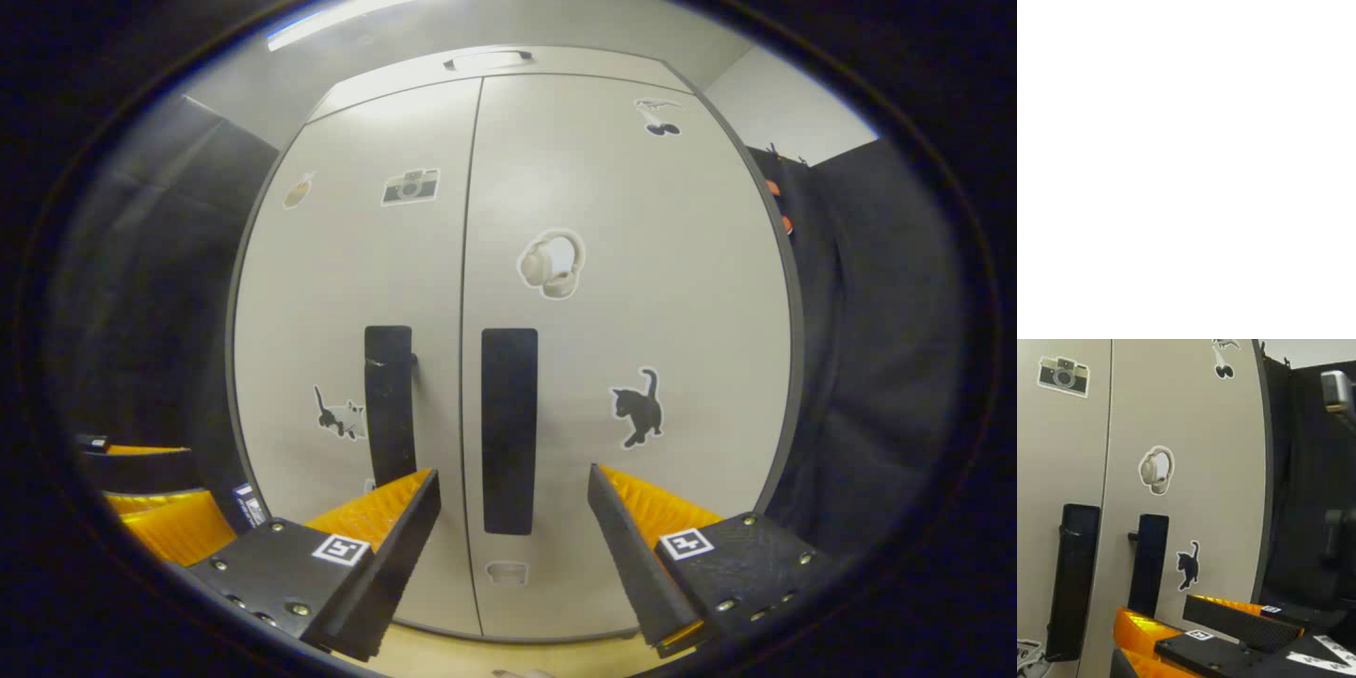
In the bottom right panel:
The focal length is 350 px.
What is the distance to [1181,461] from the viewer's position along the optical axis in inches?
13.92

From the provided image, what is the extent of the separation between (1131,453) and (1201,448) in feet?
0.312

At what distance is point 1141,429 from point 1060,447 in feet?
0.290

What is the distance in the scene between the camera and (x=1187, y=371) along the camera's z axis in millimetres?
367

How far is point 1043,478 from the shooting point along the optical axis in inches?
9.96

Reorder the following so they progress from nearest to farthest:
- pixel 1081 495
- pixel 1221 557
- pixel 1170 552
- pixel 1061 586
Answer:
pixel 1061 586, pixel 1081 495, pixel 1170 552, pixel 1221 557

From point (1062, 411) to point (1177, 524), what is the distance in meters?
0.169

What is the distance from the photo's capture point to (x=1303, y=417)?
1.292 m

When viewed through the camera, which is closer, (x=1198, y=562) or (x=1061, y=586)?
(x=1061, y=586)

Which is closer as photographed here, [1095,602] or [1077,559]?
[1077,559]

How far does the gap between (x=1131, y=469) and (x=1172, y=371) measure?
0.139 meters

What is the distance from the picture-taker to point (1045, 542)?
0.839ft

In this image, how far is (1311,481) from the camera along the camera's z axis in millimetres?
1252

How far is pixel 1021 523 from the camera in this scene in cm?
24.1

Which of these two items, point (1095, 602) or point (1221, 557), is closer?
point (1095, 602)

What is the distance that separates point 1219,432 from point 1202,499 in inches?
3.64

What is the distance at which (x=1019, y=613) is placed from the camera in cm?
24.2

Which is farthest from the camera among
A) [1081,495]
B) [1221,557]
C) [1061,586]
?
[1221,557]

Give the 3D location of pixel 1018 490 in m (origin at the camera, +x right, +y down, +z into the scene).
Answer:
(-0.128, -0.016, 0.239)

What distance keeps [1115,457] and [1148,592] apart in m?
0.139

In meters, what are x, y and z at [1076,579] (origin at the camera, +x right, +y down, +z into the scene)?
(-0.080, 0.061, 0.241)

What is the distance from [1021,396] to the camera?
239mm

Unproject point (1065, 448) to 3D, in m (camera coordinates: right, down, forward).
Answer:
(-0.098, -0.057, 0.266)
